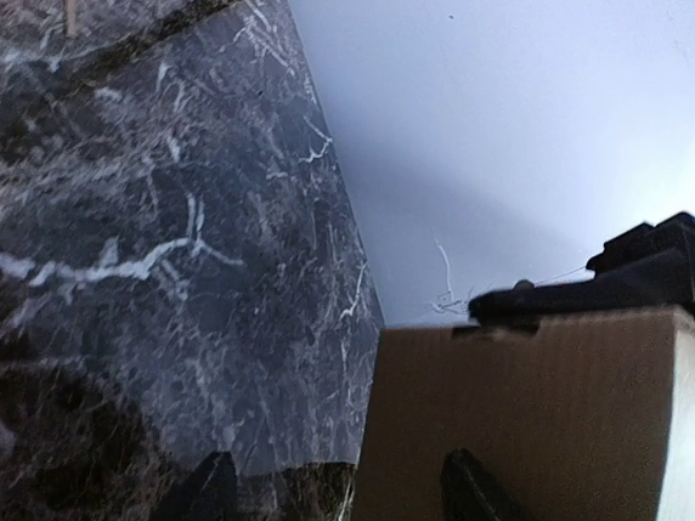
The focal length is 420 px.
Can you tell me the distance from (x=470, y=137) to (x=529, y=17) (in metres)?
0.226

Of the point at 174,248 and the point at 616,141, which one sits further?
the point at 616,141

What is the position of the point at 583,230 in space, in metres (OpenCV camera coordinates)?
(0.373, -0.046, 0.586)

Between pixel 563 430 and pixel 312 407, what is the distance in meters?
0.215

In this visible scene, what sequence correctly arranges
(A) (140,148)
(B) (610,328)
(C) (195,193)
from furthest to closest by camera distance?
(C) (195,193), (A) (140,148), (B) (610,328)

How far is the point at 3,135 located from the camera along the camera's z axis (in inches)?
3.57

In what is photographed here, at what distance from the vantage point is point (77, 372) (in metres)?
0.104

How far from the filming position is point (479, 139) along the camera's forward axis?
0.589 m

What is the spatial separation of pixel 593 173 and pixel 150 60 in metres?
0.622

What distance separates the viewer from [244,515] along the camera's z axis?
0.163m

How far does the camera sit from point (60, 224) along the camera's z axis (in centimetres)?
11.0

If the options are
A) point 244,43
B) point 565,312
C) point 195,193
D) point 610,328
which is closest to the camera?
point 610,328

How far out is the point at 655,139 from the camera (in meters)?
0.531

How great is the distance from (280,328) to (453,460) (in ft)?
0.595

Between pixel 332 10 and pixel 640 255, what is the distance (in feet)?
2.005

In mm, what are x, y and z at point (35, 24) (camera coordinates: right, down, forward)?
(-111, -84, 103)

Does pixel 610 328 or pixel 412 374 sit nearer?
pixel 610 328

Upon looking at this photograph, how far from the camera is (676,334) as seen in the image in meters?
0.066

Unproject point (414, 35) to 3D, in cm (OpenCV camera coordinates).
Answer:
(10.6, -34.5, 57.4)

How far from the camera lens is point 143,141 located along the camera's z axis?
6.39 inches

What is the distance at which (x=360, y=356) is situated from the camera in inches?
16.67

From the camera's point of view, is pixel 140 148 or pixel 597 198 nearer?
pixel 140 148

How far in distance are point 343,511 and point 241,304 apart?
0.181 meters
